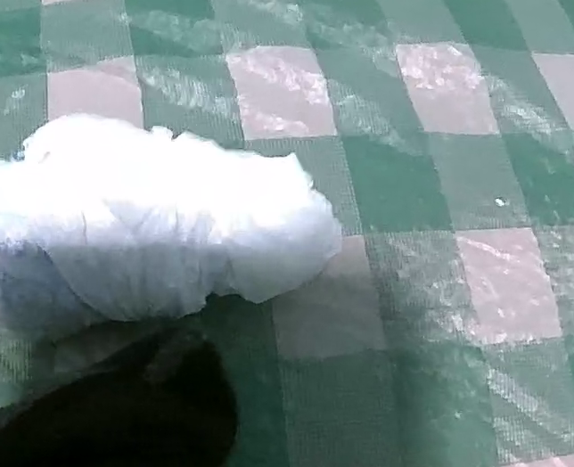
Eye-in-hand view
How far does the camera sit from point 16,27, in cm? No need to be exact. 17
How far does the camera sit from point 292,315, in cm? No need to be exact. 15
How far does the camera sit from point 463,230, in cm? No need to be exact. 16
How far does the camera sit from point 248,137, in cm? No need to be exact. 17
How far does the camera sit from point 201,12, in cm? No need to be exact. 18
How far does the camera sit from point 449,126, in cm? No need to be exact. 18
